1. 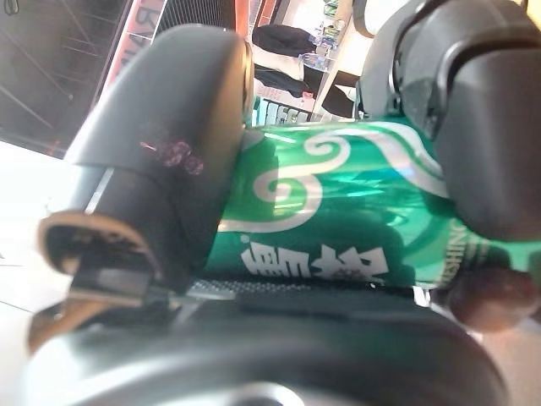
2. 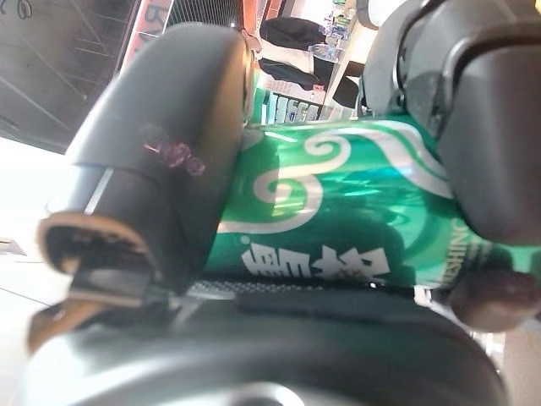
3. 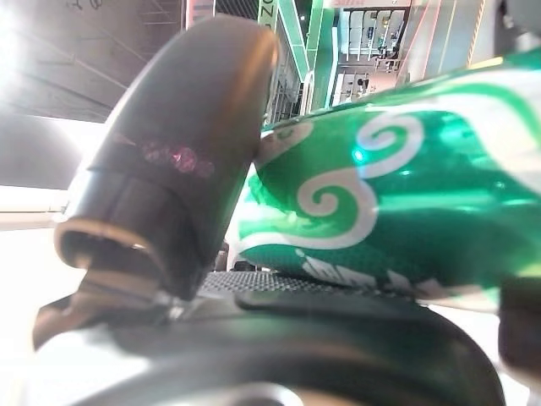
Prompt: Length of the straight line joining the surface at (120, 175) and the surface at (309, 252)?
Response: 0.046 meters.

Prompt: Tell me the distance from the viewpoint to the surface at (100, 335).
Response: 0.044 meters.

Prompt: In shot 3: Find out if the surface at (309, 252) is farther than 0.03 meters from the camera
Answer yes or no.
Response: Yes.

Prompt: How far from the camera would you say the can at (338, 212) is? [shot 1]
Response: 0.065 meters.

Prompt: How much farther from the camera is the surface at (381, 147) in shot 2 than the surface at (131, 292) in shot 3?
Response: 0.023 meters.

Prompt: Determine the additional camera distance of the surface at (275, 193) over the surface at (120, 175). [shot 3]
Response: 0.021 meters.

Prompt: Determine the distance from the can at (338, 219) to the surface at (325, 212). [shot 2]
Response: 0.004 meters.

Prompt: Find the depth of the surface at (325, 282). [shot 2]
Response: 0.069 meters.

